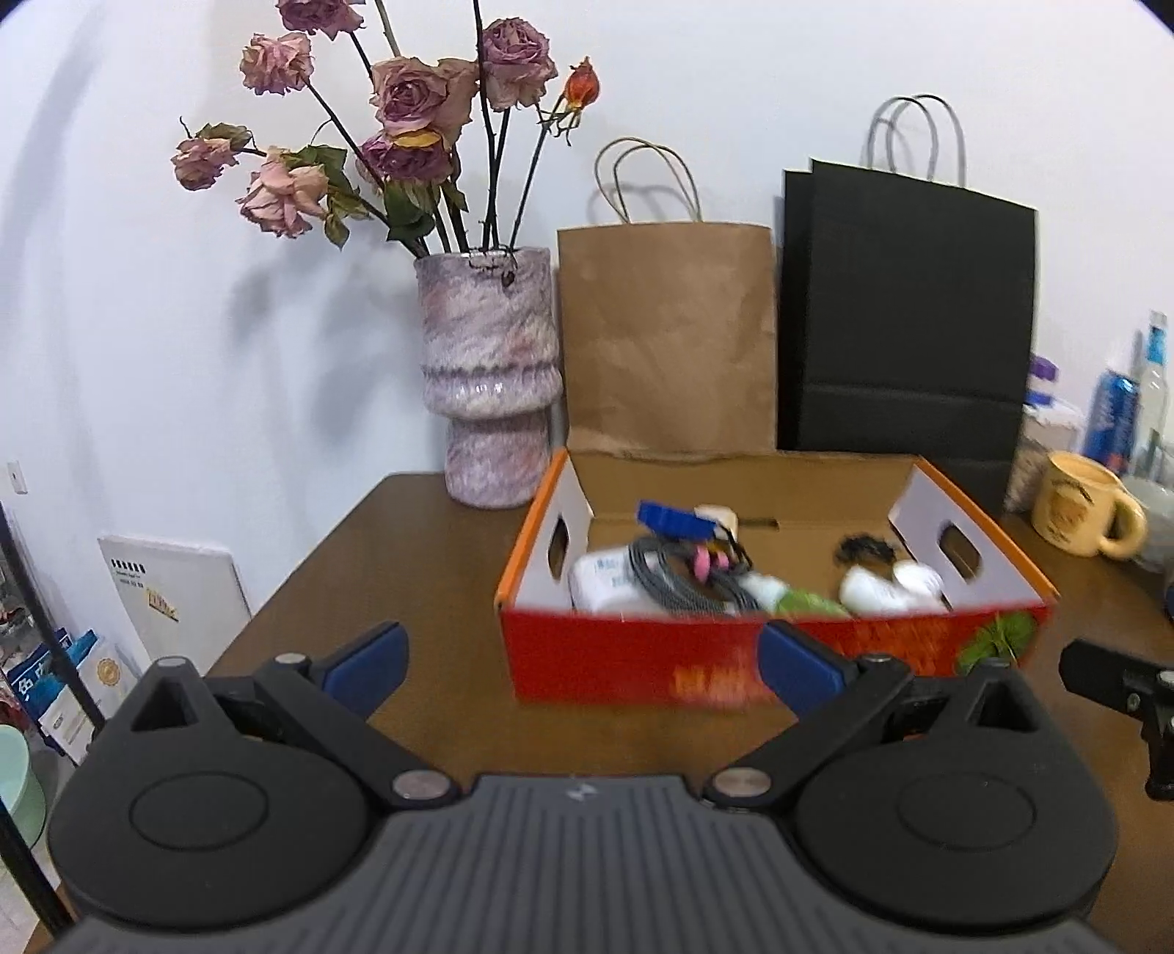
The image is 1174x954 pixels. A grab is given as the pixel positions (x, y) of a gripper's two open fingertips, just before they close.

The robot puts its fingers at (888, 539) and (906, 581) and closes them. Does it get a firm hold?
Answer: No

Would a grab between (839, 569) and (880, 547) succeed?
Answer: No

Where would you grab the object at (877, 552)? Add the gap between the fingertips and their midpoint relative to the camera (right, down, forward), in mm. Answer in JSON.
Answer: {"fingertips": [[829, 554], [899, 565]], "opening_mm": 62, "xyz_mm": [229, 57, 404]}

